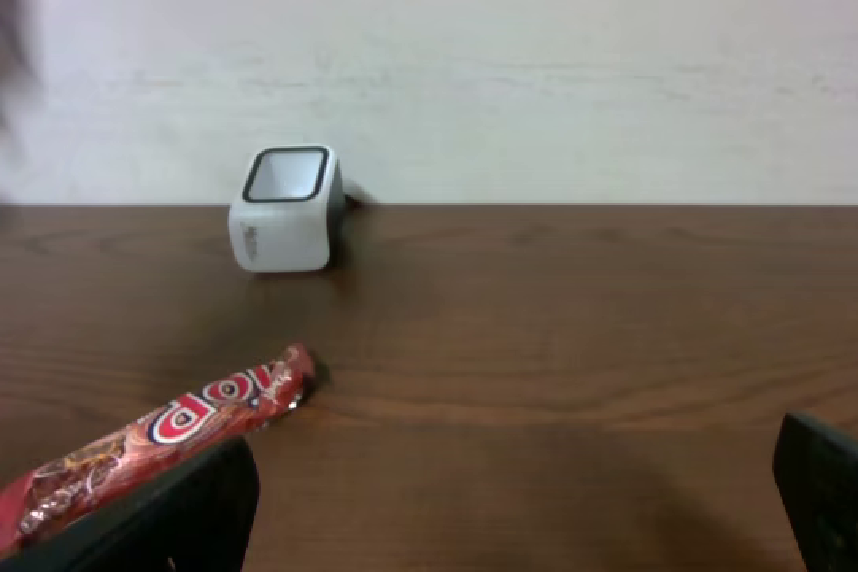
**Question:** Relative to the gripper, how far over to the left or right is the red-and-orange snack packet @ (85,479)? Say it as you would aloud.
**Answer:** Left by twenty-two centimetres.

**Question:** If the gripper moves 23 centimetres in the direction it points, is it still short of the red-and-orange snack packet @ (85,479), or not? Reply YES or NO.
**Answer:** NO.

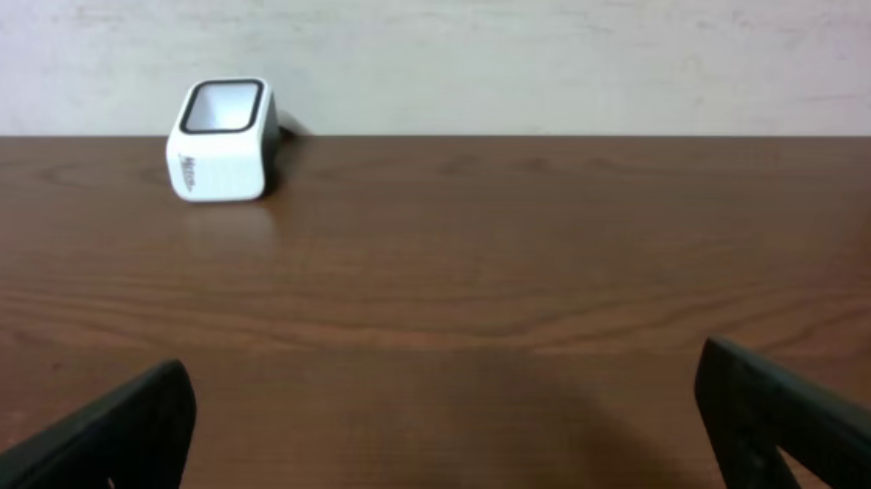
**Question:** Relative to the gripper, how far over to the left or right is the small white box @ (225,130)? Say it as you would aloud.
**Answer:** Left by nineteen centimetres.

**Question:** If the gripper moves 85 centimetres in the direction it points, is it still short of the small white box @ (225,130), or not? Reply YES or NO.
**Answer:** NO.

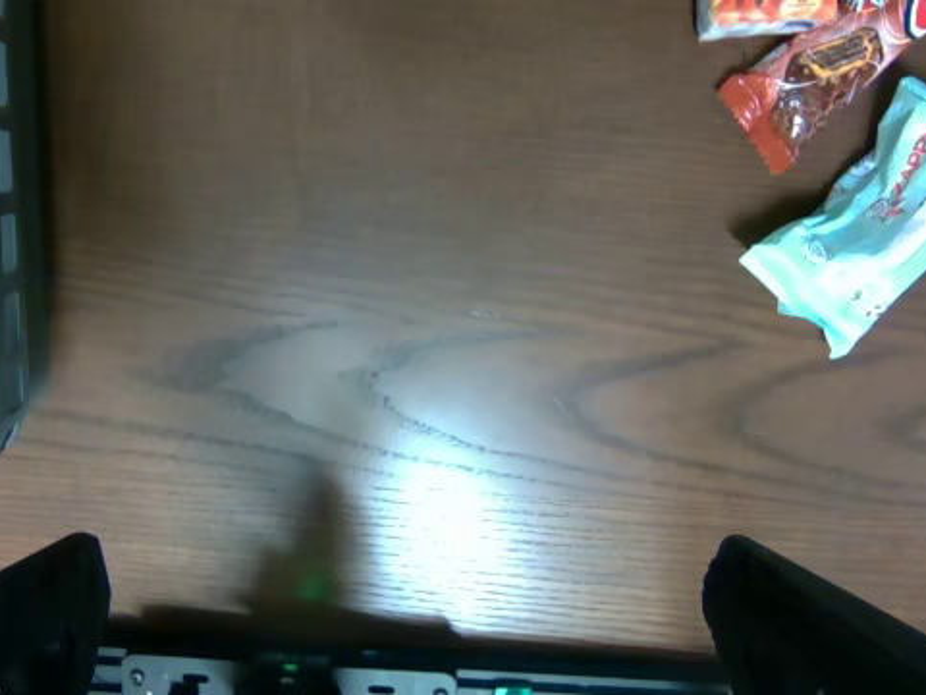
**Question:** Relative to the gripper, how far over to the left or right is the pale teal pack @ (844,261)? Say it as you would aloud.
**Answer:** Right by twenty-one centimetres.

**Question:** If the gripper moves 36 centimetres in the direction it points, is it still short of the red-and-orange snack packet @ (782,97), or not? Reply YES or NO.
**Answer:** NO.

